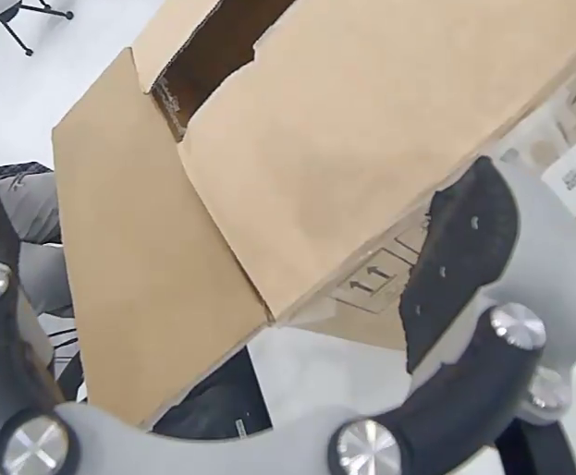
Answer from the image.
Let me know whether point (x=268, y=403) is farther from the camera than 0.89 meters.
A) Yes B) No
B
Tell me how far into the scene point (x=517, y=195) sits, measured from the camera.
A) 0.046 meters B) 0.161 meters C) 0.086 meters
C
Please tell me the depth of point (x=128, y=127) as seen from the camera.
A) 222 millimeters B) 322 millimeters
B
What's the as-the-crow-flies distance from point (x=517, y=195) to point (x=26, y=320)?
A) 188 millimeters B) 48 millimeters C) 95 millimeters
C
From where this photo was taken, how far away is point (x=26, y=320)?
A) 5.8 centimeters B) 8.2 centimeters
B
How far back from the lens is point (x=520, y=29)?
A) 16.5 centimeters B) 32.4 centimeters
A
